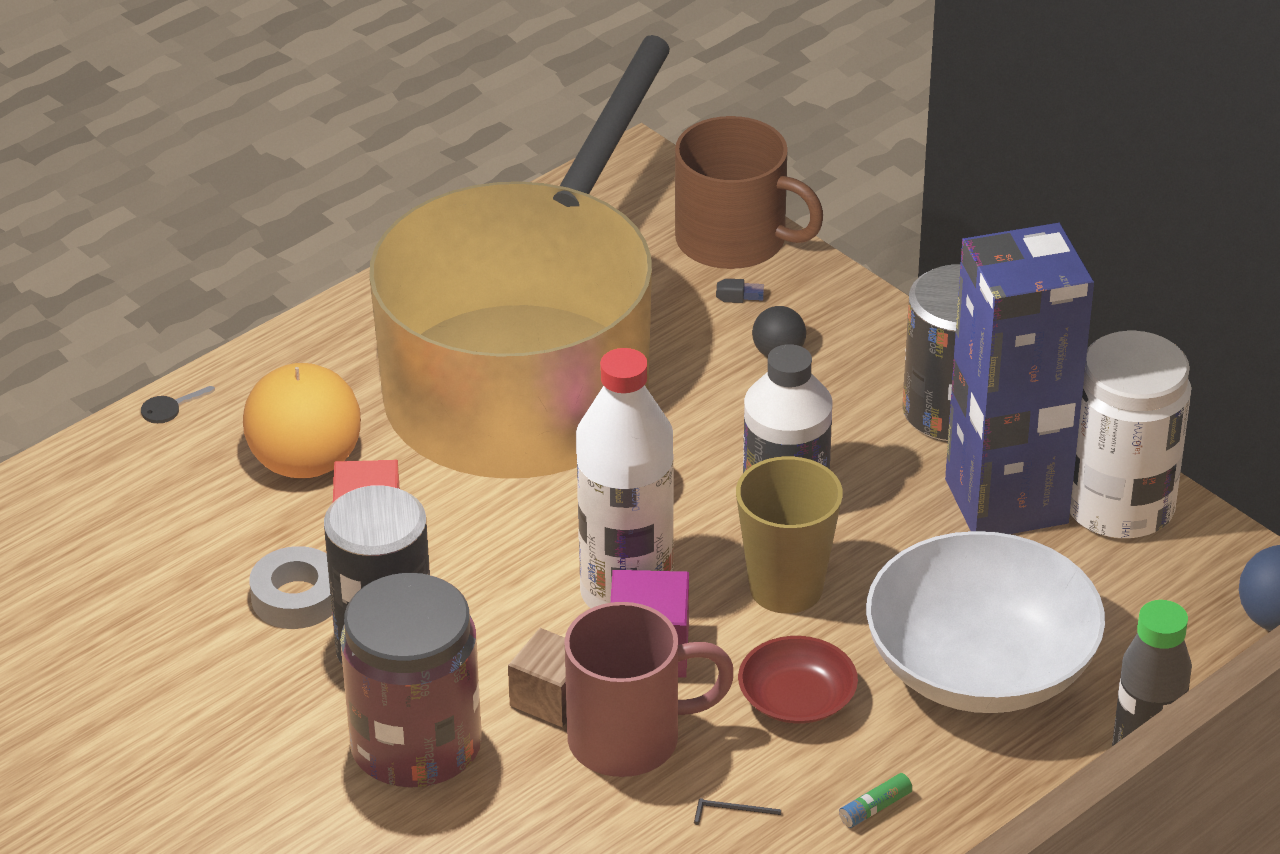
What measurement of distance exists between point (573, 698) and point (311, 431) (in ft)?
1.038

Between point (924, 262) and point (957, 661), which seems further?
point (924, 262)

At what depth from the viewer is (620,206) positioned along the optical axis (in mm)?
2597

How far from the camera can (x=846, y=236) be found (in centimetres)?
366.3

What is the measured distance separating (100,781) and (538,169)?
5.633 feet

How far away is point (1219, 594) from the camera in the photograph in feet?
7.426

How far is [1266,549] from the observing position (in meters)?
2.221

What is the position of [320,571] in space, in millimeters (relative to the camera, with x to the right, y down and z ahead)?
(-217, 98, 2259)

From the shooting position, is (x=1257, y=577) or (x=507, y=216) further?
(x=507, y=216)

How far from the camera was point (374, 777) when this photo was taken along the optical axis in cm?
213.1

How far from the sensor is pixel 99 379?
11.439 ft

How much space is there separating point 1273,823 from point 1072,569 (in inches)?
18.42

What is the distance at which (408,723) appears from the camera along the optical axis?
2.088m

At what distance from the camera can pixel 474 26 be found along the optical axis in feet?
13.047

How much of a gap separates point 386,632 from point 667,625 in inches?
7.18

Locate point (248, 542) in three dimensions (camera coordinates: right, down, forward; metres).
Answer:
(-0.272, 0.080, 2.309)

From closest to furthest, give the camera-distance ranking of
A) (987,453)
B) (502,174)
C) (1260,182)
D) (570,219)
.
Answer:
(987,453)
(570,219)
(1260,182)
(502,174)
